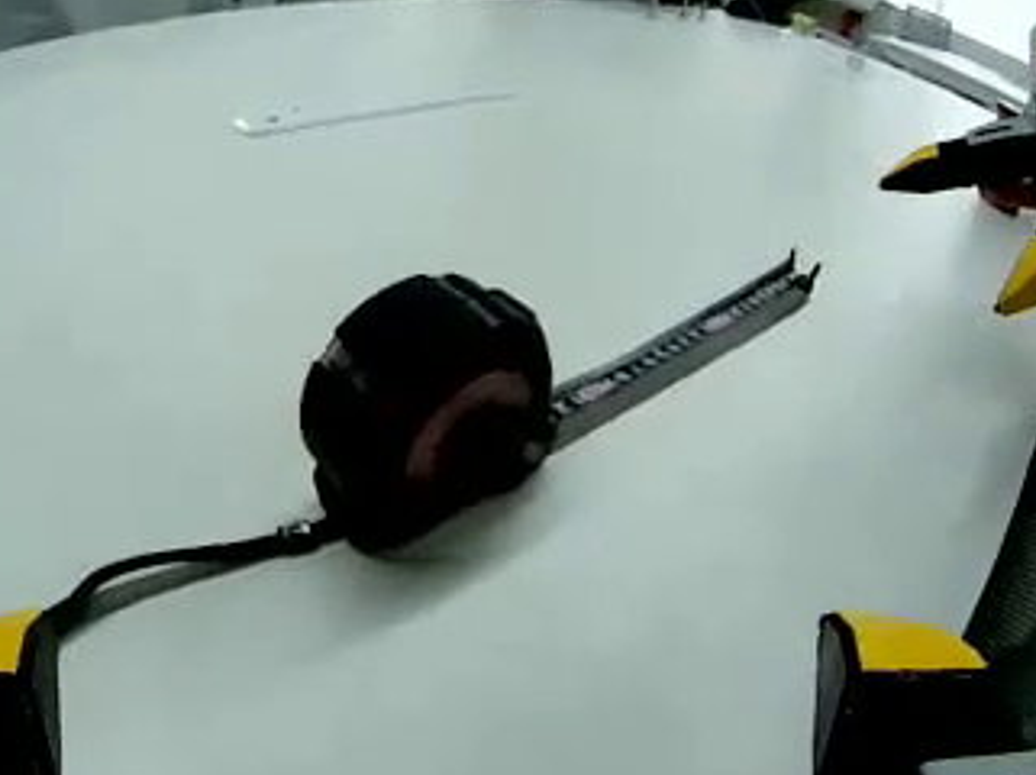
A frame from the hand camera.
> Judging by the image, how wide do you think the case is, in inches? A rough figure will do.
3
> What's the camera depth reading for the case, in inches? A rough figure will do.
8
